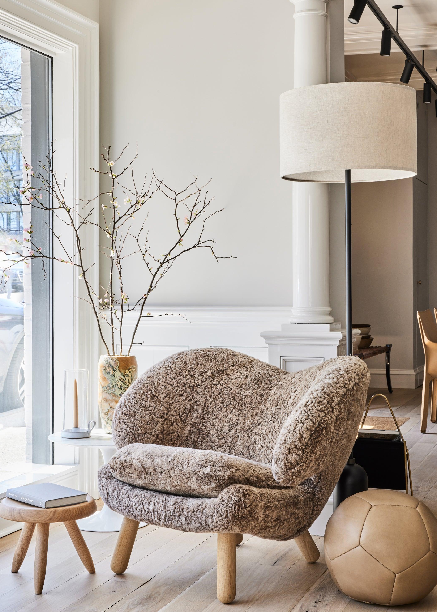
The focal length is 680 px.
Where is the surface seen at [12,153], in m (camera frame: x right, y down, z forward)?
(-0.98, -0.72, 3.25)

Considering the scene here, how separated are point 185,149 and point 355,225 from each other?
446 cm

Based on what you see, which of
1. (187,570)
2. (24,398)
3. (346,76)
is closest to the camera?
(187,570)

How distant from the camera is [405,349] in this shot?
291 inches

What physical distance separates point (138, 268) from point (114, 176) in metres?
0.61

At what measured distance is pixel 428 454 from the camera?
434cm

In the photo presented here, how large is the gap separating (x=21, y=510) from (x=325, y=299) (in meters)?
1.64

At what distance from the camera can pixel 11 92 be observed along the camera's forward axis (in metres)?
3.24

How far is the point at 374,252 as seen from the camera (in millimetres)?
7493

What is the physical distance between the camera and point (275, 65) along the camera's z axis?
3338 mm

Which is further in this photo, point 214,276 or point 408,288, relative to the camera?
point 408,288

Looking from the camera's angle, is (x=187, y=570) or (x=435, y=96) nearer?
(x=187, y=570)

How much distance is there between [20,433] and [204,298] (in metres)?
1.12

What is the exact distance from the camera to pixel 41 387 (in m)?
3.46

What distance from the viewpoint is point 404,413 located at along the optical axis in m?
5.83

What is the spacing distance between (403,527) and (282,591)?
1.61 feet

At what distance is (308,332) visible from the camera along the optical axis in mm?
3118

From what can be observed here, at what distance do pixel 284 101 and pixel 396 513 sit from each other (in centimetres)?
154

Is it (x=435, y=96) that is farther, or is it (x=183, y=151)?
(x=435, y=96)

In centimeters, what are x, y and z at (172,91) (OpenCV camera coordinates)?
(-24, -111, 354)

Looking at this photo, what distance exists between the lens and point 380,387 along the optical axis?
744 centimetres

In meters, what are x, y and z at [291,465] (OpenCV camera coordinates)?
(0.23, 0.51, 2.19)

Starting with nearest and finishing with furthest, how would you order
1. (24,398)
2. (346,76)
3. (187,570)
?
(187,570), (24,398), (346,76)
